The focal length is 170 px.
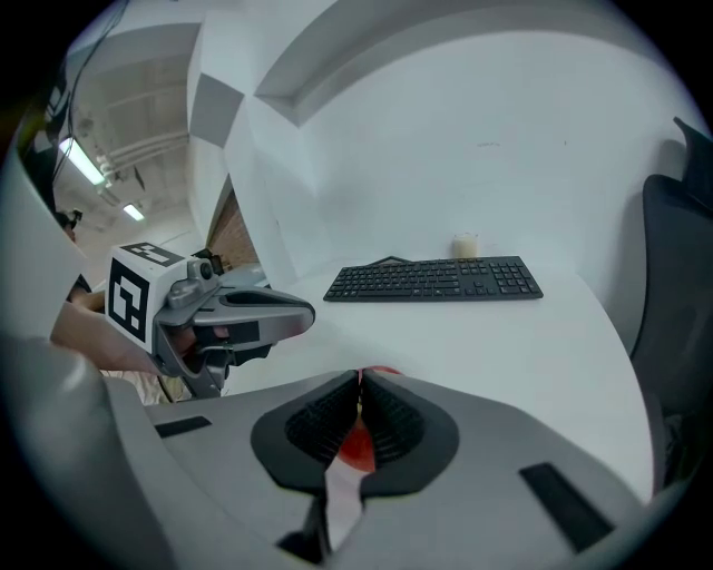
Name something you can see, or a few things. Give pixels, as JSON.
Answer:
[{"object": "apple", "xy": [358, 445]}]

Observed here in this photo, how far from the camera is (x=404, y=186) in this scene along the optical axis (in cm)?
41.8

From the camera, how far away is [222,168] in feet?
2.838

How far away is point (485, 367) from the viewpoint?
6.67 inches

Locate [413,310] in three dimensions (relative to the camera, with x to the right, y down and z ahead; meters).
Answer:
(0.102, 0.044, 0.298)

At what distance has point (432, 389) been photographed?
0.073m

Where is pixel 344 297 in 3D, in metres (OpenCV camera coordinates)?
(-0.030, 0.026, 0.375)

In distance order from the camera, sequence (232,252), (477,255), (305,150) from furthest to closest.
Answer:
(232,252)
(305,150)
(477,255)

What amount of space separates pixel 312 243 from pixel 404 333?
0.542 m

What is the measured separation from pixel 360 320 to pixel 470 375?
0.203m

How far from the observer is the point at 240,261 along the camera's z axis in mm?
2095

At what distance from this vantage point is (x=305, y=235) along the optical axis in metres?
0.634

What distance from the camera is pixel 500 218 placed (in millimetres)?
307

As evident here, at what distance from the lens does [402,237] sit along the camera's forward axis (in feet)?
1.642

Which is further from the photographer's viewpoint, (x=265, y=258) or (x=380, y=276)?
(x=265, y=258)

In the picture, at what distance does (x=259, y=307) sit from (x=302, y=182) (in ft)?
2.069

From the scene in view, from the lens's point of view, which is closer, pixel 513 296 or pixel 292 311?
pixel 292 311

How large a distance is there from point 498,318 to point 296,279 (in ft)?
2.112
